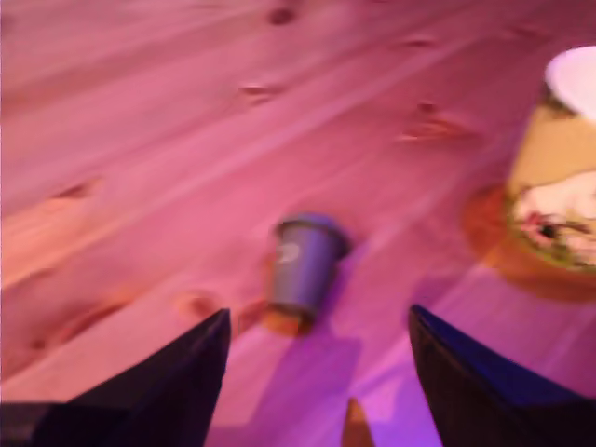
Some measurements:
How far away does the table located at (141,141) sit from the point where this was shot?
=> 28 cm
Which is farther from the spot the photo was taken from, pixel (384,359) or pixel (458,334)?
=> pixel (384,359)
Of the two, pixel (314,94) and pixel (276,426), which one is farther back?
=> pixel (314,94)
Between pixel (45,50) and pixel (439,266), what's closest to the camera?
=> pixel (439,266)
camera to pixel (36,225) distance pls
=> 22 cm
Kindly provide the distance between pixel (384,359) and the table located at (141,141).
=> 20 cm
